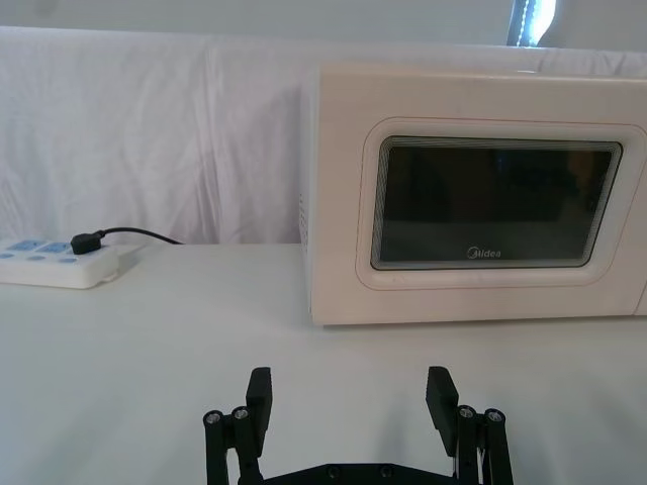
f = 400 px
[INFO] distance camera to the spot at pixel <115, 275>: 51.4 cm
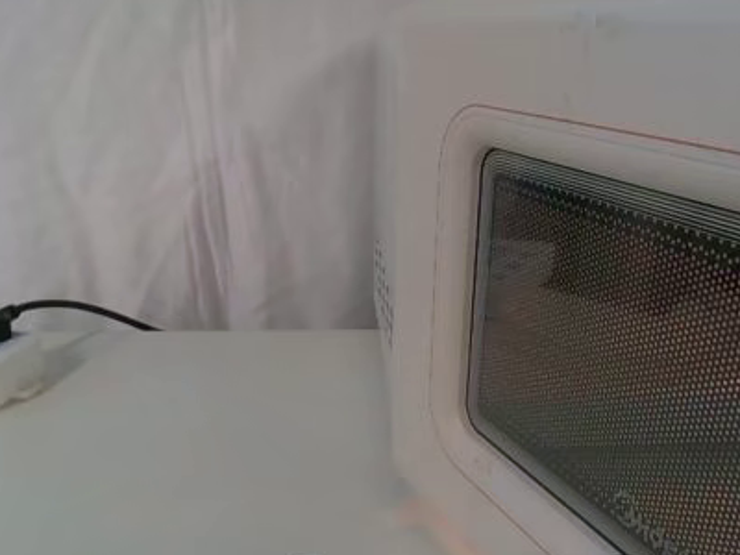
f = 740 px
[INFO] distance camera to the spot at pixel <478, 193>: 29.4 cm
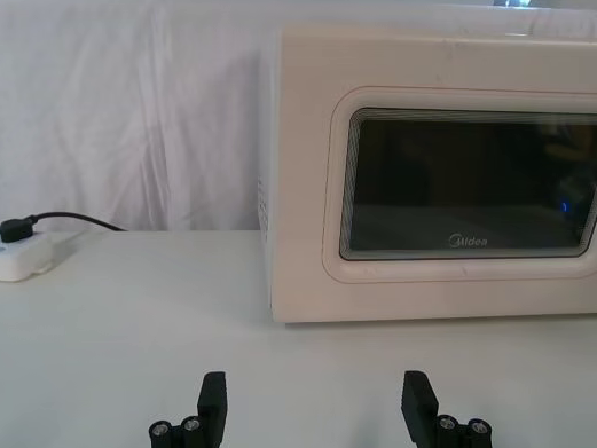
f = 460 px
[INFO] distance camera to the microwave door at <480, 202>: 38.0 cm
